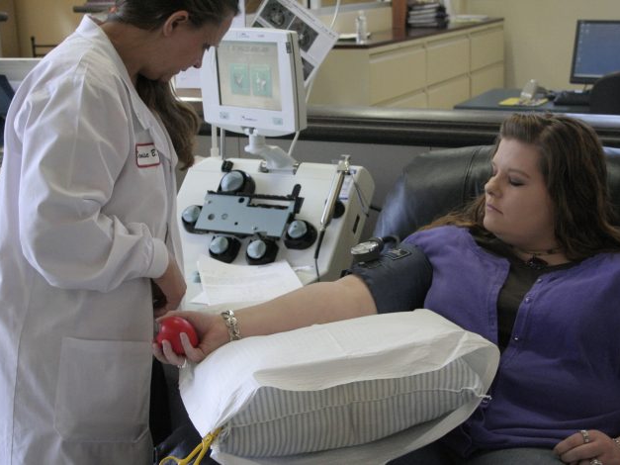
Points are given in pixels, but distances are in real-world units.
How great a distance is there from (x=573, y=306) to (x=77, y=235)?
0.84 m

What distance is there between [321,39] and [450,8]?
3.69 m

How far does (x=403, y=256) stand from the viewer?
64.7 inches

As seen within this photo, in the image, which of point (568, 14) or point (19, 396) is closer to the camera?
point (19, 396)

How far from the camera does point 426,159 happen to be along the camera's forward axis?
1.89 m

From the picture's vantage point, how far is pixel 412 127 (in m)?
2.21

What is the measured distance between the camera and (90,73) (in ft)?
4.16

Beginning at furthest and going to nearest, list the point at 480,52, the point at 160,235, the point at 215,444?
the point at 480,52 → the point at 160,235 → the point at 215,444

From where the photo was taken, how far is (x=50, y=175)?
4.00 ft

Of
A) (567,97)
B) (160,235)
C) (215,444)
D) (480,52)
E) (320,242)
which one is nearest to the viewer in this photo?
(215,444)

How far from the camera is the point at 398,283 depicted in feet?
5.27

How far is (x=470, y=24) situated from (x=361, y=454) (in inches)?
187

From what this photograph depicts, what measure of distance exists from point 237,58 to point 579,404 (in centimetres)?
113

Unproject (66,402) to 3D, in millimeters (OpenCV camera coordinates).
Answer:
(-406, 283, 1394)

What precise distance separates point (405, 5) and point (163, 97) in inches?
165

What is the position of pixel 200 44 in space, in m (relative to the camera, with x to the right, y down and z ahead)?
(-0.18, -0.31, 1.37)

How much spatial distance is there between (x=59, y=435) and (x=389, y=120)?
4.05ft

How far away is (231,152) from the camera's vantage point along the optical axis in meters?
2.52

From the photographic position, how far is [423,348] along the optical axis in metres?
1.27

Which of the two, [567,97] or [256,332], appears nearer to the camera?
[256,332]

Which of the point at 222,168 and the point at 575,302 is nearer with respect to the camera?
the point at 575,302

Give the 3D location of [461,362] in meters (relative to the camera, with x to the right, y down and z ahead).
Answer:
(0.24, 0.20, 1.28)

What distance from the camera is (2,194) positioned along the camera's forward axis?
1.34 m
